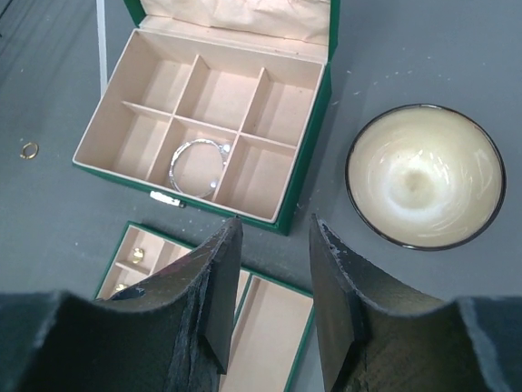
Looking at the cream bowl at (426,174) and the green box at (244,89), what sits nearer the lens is the cream bowl.
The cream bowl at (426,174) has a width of 12.9 centimeters.
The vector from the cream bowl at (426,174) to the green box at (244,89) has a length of 22.3 centimeters.
